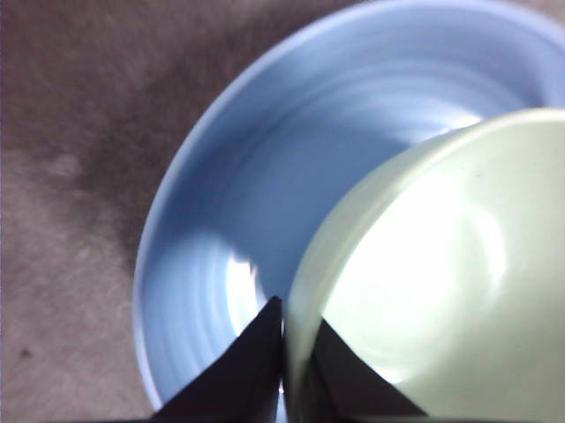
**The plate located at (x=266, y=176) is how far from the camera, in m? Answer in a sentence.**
Measured from the camera, the plate located at (x=266, y=176) is 0.137 m away.

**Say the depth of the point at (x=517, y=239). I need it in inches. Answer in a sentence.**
The depth of the point at (x=517, y=239) is 6.1 in.

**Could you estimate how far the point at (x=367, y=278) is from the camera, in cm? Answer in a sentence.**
The point at (x=367, y=278) sits 15.4 cm from the camera.

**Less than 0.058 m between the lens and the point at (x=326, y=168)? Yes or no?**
no

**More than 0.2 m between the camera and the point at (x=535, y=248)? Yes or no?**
no

